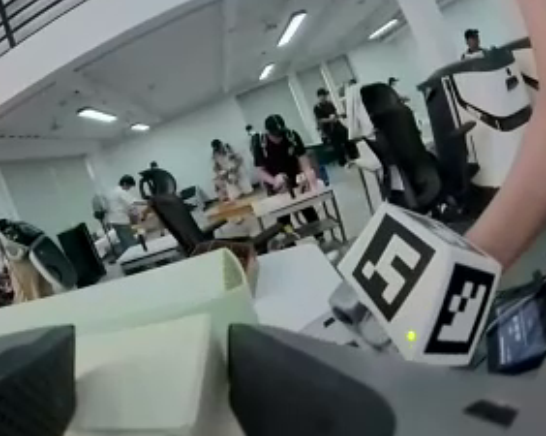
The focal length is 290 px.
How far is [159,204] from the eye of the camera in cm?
137.1

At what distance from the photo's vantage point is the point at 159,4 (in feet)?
6.316

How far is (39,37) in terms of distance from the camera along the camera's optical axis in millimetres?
1729

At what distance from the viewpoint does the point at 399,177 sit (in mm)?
1893

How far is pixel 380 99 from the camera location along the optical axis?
5.430ft

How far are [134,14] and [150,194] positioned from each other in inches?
68.53

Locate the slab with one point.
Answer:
(140,373)

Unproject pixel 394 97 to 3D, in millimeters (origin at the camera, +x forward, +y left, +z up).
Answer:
(1632, -709, 636)

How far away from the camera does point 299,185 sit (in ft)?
9.167

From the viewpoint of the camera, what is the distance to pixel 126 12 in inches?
73.87

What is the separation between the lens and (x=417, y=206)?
6.033ft

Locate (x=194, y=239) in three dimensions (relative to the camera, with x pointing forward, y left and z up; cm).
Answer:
(147.9, 39.3, -11.6)
